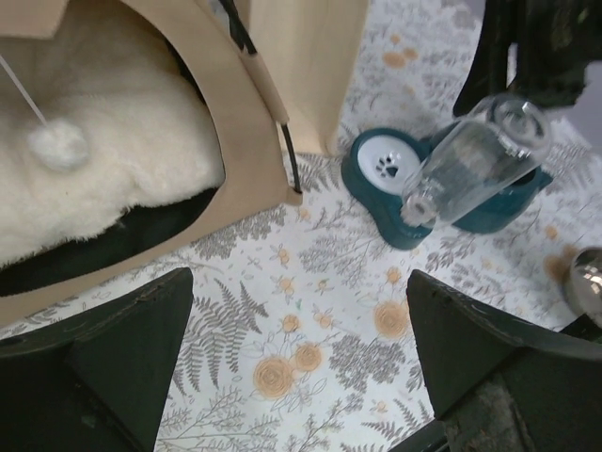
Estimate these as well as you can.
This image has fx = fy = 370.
Question: From where this photo was taken, how far away is the spot at (467, 166)? Tell me briefly.
Answer: That's 30.8 centimeters.

Question: From where this photo was taken, how far away is the spot at (354, 18)? Tell me briefly.
Answer: That's 33.0 centimeters.

Question: From where this photo was taken, how far away is the spot at (173, 129)? Tell me briefly.
Answer: That's 34.8 centimeters.

Question: From where this photo was taken, how far away is the spot at (532, 237)? Tell me briefly.
Answer: That's 50.7 centimeters.

Question: From where this photo was taken, how far away is the spot at (285, 113)? Tell me briefly.
Answer: That's 31.9 centimeters.

Question: From where this photo was taken, how far away is the spot at (483, 224)? Tell me briefly.
Answer: That's 46.6 centimeters.

Question: distance camera the spot at (435, 215)
Tell me briefly.
Answer: That's 37.1 centimeters.

